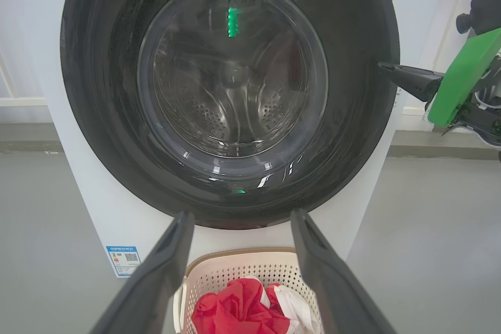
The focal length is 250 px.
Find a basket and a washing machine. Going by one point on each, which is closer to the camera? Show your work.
Basket: at (267, 262), depth ≈ 55.7 cm
Washing machine: at (220, 98), depth ≈ 42.5 cm
Compare the depths: 42.5 < 55.7
Closer to the camera: washing machine
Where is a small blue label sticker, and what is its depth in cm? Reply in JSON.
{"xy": [125, 257], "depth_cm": 56.9}
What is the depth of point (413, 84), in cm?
25.9
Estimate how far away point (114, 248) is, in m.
0.551
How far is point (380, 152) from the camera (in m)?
0.452
